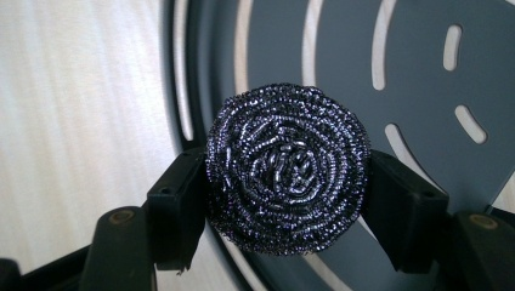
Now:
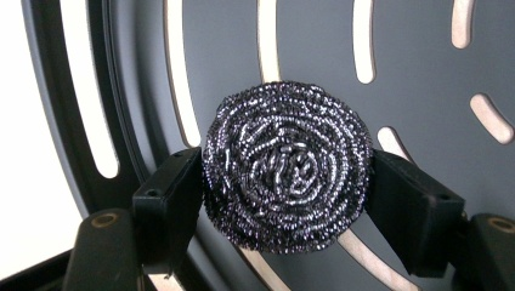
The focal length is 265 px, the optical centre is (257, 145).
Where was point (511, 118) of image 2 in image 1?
[485, 124]
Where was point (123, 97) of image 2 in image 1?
[197, 87]
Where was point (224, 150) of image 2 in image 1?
moved
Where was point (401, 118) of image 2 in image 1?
[404, 118]
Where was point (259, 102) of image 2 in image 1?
moved
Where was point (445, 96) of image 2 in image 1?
[437, 104]
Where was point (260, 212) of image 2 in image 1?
moved
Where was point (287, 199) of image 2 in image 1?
moved
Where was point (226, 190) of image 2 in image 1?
moved
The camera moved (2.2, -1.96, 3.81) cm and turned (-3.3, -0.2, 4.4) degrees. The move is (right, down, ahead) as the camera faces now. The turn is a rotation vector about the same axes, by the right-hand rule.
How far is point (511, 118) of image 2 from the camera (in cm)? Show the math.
Match in image 1: (485, 124)
Lens distortion: small
Without the rotation = (485, 124) rotated by (3.3, 0.2, -4.4) degrees = (486, 91)
Disparity in y = 91 - 118 = -27 px
Pixels from centre = 91 - 145 = -54 px
Depth = (focal length * move down - pixels from centre * move ahead) / disparity = (265 * (-1.96) - (-54) * 3.81) / (-27) = (-519.4 - (-205.74)) / (-27) = -313.66 / (-27) = 11.6 cm
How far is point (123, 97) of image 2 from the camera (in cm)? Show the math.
Match in image 1: (197, 87)
Lens distortion: small
Without the rotation = (197, 87) rotated by (3.3, 0.2, -4.4) degrees = (192, 76)
Disparity in x = 192 - 123 = 69 px
Pixels from centre = 192 - 257 = -65 px
Depth = (focal length * move right - pixels from centre * move ahead) / disparity = (265 * 2.2 - (-65) * 3.81) / 69 = (583 - (-247.65)) / 69 = 830.65 / 69 = 12.0 cm
